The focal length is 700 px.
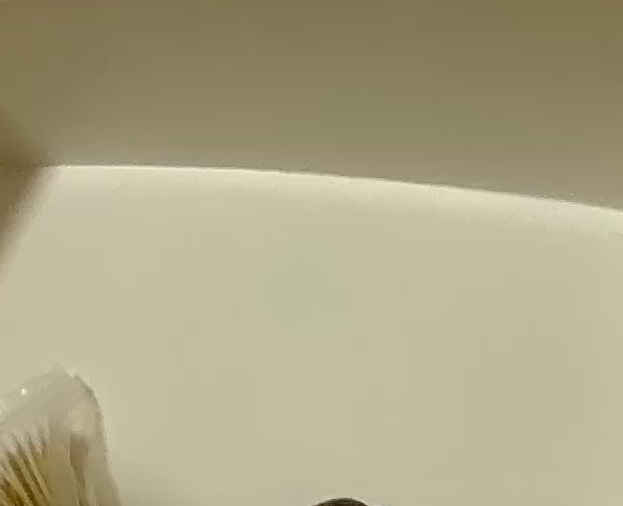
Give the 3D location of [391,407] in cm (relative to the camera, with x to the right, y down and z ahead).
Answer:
(2.7, 5.3, 24.0)

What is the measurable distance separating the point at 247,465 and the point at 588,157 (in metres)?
0.169

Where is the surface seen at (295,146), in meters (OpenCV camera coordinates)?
(-0.007, -0.045, 0.299)

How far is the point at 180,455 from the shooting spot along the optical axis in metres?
0.240

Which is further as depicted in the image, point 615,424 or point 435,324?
point 435,324

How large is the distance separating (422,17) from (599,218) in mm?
111

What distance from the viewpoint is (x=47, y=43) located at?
0.278 m

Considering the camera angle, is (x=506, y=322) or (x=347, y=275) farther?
(x=347, y=275)

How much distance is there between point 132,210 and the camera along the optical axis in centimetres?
31.6

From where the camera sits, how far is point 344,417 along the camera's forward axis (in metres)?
0.240

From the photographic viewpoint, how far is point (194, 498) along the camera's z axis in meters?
0.229

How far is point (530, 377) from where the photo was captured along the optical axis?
0.240 metres

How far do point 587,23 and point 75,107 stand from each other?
21.4cm

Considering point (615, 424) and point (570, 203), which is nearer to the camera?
point (615, 424)

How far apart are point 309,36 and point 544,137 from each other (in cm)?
9.3

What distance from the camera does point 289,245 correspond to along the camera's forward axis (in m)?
0.290

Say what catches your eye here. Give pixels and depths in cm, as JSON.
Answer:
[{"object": "box", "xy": [349, 71], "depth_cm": 25.9}]

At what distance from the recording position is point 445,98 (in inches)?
10.15
